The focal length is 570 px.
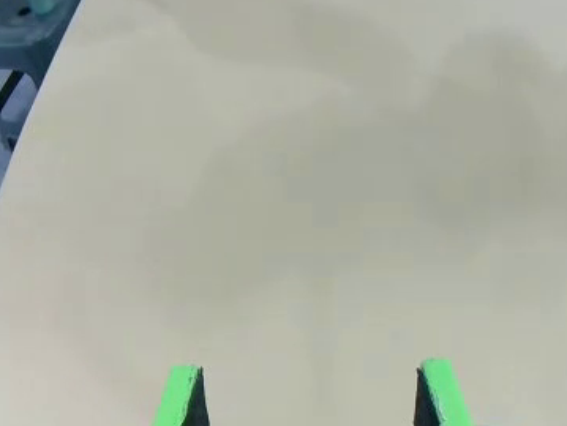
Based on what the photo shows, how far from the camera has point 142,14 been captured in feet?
1.955

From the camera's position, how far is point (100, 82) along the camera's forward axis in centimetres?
54.3

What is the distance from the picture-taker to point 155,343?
1.337 feet

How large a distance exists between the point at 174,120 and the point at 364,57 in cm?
19.9

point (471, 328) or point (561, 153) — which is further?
point (561, 153)

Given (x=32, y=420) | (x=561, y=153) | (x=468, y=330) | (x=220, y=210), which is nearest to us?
(x=32, y=420)

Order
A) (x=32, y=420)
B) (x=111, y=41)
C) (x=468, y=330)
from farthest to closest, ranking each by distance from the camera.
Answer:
(x=111, y=41)
(x=468, y=330)
(x=32, y=420)

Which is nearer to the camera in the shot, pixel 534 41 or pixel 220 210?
pixel 220 210

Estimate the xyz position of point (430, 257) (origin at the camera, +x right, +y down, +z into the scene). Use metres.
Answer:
(0.116, 0.035, 0.444)

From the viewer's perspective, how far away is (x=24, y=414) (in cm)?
37.6

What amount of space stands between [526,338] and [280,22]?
15.58 inches

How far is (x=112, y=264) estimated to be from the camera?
440 millimetres

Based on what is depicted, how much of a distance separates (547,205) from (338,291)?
0.678ft

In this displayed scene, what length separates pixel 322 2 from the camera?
1.985ft

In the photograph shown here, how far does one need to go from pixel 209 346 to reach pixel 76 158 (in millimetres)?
216

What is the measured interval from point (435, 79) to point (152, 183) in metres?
0.290

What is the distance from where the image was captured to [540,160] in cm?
49.7

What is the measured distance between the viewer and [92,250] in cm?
44.6

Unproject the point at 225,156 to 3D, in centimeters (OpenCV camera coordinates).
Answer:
(-5.1, -4.9, 49.3)

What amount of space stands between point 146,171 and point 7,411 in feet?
0.754

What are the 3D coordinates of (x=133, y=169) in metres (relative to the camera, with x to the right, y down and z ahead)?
(-0.130, -0.038, 0.487)

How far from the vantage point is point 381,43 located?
0.572 meters
